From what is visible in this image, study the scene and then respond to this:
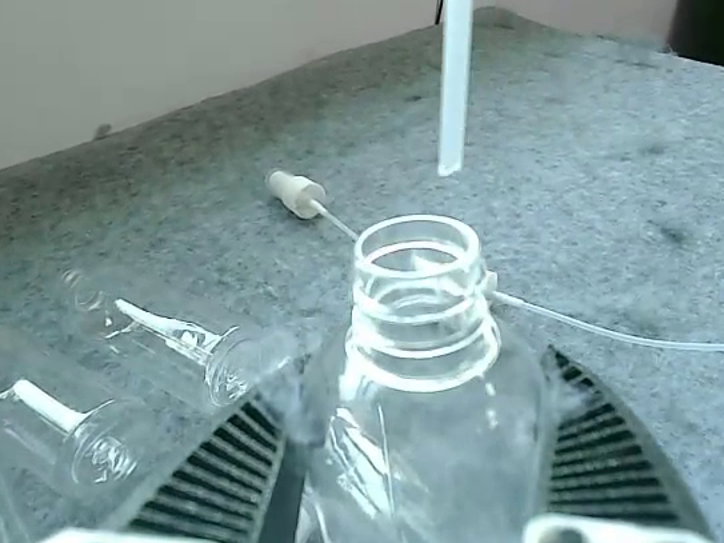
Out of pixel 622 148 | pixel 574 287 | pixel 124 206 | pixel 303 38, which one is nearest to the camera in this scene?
pixel 574 287

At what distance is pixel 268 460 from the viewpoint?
10.3 cm

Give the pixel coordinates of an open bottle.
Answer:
[416,358]

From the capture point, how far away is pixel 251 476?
0.099m

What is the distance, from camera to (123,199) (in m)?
0.431

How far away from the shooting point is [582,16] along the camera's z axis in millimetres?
935

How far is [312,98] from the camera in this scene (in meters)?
0.598

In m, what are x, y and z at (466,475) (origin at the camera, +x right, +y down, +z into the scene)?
(0.019, 0.036, 0.108)

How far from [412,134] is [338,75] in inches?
6.78

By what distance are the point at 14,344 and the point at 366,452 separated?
262 millimetres

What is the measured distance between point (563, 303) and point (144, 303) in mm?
234

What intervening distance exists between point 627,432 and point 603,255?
30.0cm

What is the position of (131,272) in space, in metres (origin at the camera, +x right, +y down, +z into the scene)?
(-0.137, 0.001, 0.358)

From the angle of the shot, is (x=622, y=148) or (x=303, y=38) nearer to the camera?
(x=622, y=148)

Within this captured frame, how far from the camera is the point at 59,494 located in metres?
0.235

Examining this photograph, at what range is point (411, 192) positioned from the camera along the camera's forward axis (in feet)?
1.449

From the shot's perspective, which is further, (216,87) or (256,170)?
(216,87)

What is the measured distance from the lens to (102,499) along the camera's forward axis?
0.768 feet
